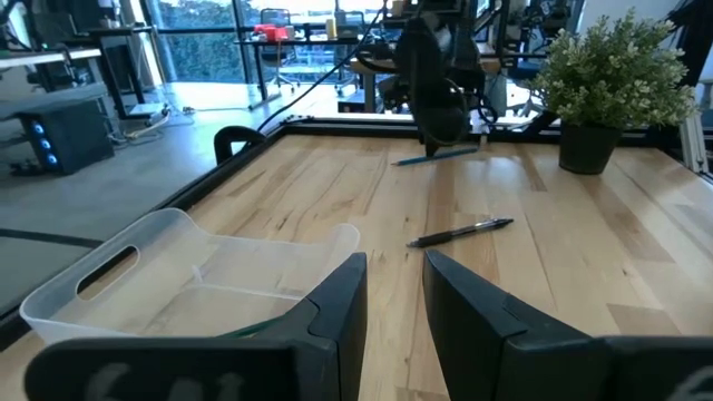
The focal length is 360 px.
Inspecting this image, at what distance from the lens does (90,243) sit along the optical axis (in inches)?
77.75

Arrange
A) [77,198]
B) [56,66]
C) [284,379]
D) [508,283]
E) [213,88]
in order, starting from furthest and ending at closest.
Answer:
[213,88] > [56,66] > [77,198] > [508,283] > [284,379]

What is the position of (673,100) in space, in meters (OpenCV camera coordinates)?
(0.413, -0.137, 0.471)

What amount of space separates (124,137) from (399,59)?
3883 mm

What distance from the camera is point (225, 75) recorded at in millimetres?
4540

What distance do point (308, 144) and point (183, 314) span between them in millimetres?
473

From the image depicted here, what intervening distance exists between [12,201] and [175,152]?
1.167 metres

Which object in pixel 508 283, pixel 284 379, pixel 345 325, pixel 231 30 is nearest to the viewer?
pixel 284 379

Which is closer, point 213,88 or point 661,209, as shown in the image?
point 661,209

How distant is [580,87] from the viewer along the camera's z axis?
0.496 m

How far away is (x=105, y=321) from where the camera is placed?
31.6cm

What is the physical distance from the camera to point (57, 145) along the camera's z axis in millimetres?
2744

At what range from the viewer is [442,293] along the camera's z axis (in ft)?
0.281

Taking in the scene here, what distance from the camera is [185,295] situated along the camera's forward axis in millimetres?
346

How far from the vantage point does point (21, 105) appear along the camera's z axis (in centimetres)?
270.8

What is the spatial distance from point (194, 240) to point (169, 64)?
501.4 centimetres

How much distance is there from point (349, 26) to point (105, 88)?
8.171ft

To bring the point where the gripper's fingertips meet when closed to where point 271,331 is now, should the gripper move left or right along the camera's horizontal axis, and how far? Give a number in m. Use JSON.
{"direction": "left", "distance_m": 0.025}

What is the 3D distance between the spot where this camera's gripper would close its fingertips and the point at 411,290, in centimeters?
24.5

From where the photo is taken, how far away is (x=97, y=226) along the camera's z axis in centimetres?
213.2

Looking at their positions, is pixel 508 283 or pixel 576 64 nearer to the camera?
pixel 508 283

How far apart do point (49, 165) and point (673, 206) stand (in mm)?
3715

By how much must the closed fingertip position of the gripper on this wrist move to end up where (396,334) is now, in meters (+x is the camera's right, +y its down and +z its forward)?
(0.020, 0.088, 0.187)

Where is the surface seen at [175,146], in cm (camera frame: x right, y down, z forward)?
(-174.6, -54.8, 339.6)

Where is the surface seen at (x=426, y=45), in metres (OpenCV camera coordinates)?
(0.079, -0.190, 0.429)

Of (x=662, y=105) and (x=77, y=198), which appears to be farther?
(x=77, y=198)

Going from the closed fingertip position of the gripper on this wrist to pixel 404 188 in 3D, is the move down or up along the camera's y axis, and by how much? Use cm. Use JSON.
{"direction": "up", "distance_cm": 4.2}
